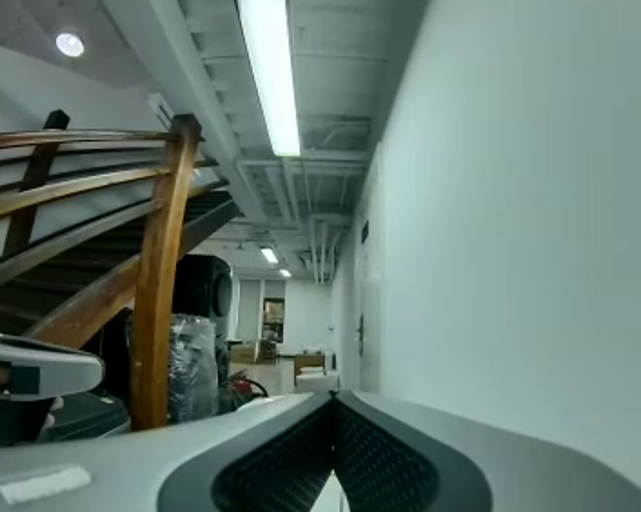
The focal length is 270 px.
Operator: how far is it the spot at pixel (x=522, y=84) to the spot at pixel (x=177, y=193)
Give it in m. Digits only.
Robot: 1.562
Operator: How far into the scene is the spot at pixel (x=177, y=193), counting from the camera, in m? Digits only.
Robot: 1.433
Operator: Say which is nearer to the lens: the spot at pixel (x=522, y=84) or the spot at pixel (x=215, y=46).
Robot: spot at pixel (x=522, y=84)
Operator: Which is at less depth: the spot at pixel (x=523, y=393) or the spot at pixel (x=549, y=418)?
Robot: spot at pixel (x=549, y=418)
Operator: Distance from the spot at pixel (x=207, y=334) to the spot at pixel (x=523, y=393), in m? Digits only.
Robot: 2.007
